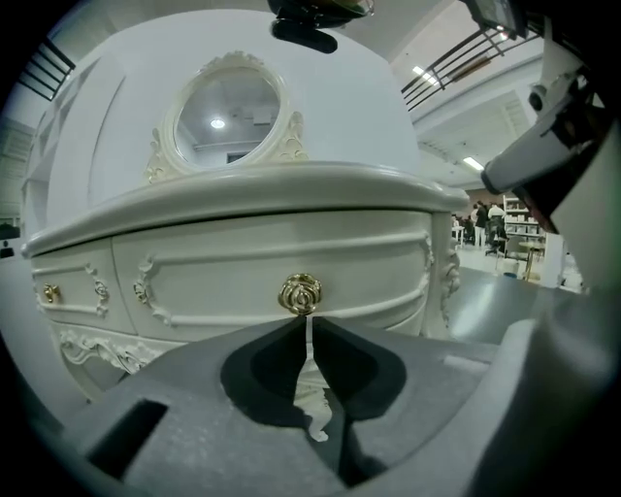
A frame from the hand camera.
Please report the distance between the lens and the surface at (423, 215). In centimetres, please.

About 13.9 centimetres from the camera.

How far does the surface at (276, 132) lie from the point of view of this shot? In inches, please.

Depth: 17.4 inches.

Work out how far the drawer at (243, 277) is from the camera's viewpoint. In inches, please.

It's about 4.6 inches away.

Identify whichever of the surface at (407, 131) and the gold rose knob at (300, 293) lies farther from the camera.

The surface at (407, 131), by depth.

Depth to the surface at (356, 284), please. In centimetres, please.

The camera is 12.6 centimetres from the surface at (356, 284).

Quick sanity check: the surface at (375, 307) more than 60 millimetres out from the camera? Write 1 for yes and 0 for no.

1

